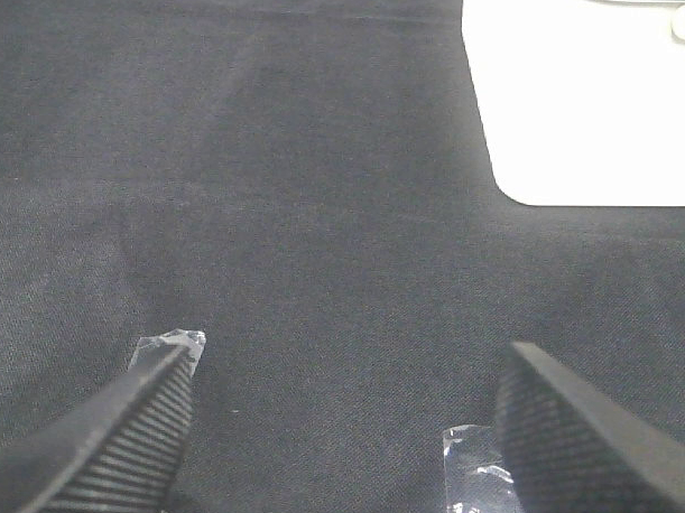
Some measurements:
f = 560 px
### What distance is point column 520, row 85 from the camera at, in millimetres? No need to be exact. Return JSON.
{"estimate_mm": 386}

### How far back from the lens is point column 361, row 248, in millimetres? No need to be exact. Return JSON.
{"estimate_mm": 440}

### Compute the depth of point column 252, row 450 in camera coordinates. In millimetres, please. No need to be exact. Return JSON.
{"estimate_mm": 345}

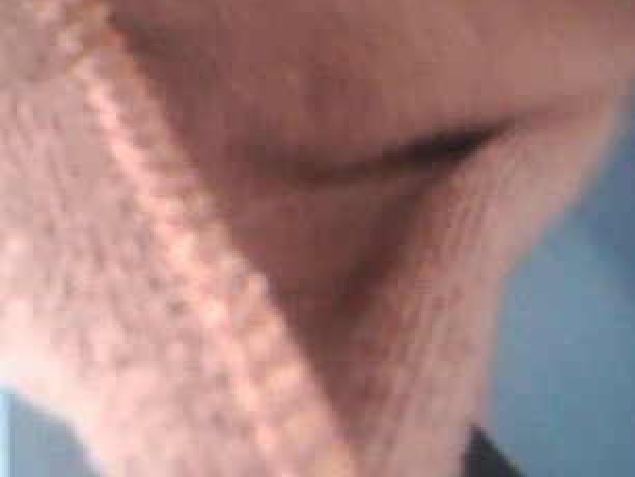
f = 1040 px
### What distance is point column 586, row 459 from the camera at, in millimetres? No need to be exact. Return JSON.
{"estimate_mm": 315}

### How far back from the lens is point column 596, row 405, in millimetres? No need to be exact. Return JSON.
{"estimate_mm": 320}

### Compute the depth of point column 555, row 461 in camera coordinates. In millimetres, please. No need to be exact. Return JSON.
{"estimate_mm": 317}

